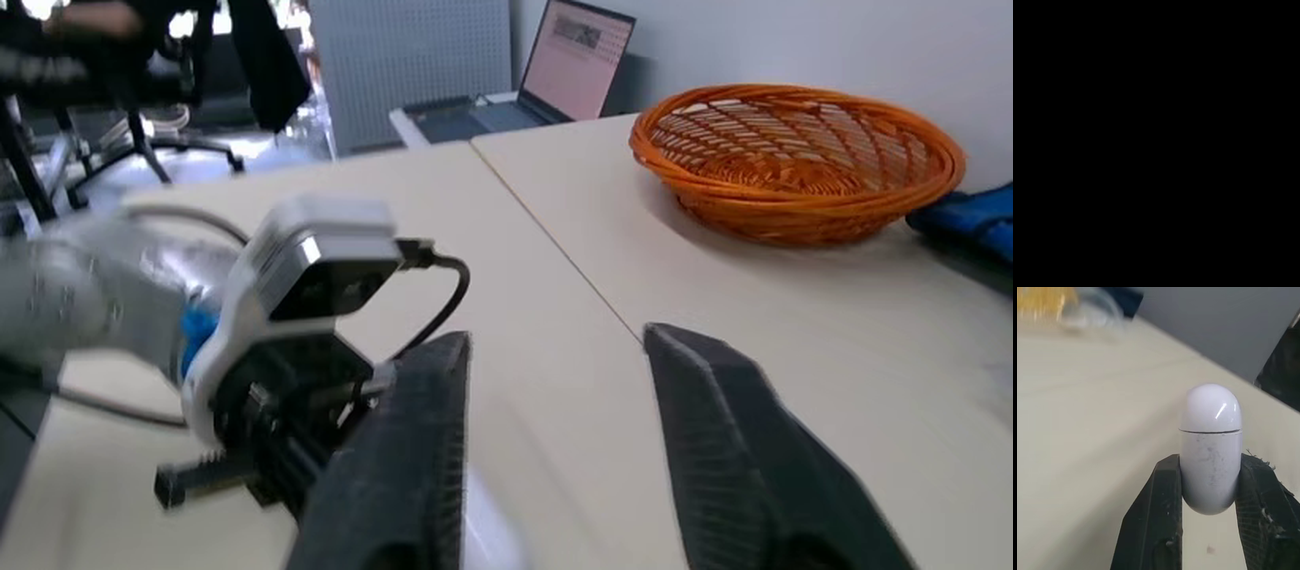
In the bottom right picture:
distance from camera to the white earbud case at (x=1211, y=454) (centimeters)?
I'd say 7.5 cm.
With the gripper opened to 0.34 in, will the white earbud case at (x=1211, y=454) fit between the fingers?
No.
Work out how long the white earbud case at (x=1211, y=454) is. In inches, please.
Roughly 1.7 in at its longest.
